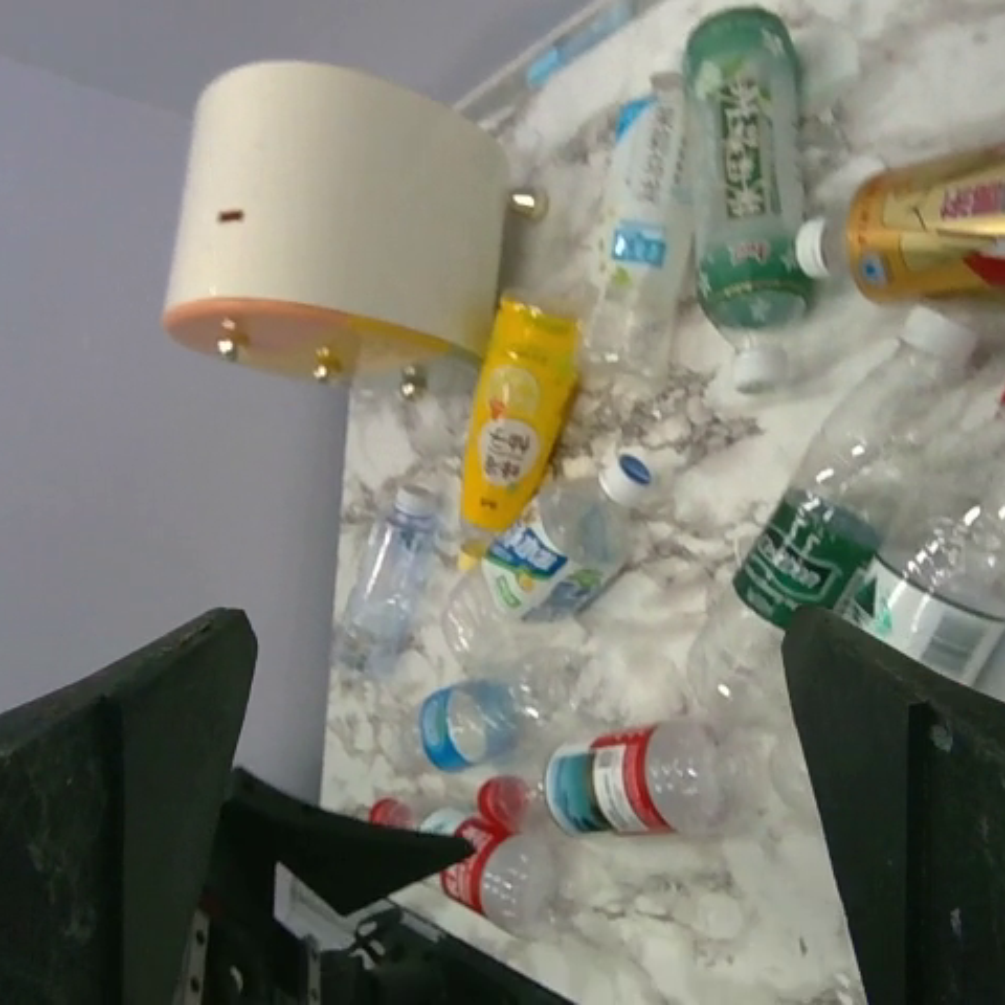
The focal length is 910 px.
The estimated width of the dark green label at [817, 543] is 1.8 in.
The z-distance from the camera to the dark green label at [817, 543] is 17.0 in.
